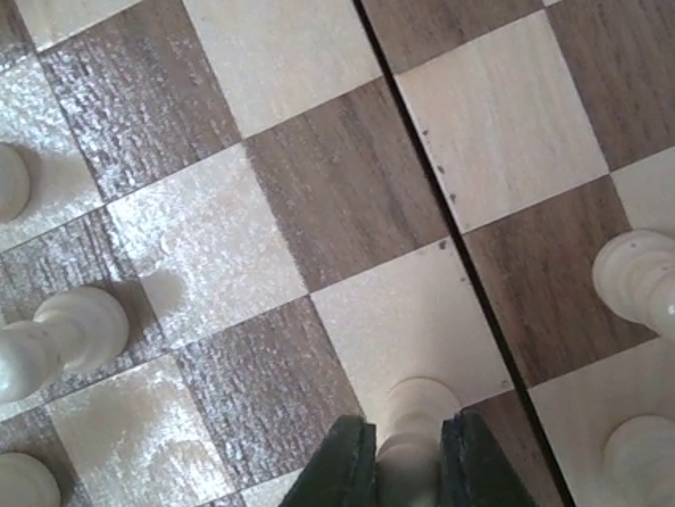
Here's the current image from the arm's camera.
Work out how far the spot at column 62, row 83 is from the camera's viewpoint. Seen from the camera, the spot at column 62, row 83 lies at a depth of 120 millimeters.
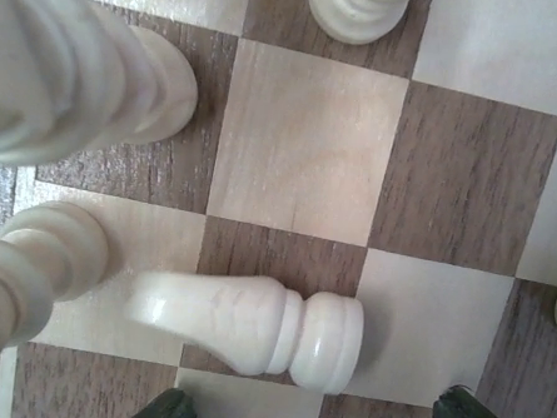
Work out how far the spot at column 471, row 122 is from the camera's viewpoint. Seen from the camera, the spot at column 471, row 122 lies at a depth of 86 millimeters.
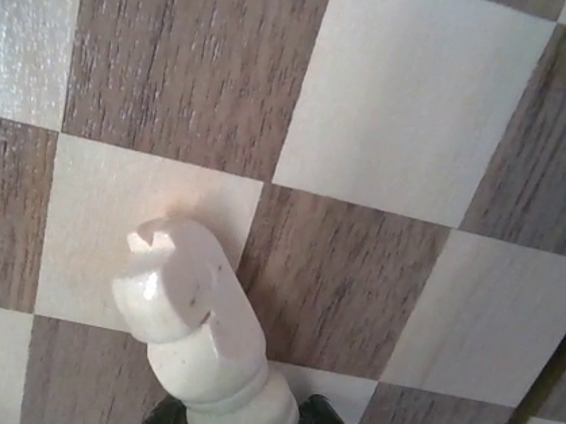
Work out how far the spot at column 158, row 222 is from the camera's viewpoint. Seen from the camera, the spot at column 158, row 222 lies at a depth of 74 millimeters.
